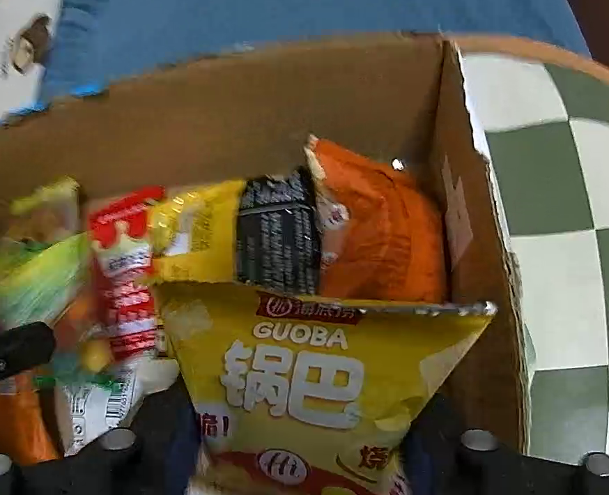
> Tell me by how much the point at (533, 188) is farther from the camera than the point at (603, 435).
5.8 cm.
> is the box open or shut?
open
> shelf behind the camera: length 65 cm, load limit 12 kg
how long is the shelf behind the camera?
the shelf is 65 cm long.
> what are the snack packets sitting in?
a cardboard box
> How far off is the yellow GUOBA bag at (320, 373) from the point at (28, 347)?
15.3 cm.
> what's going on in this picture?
a gripper is at a cardboard box of colourful snack packets, with a yellow guoba bag up close.
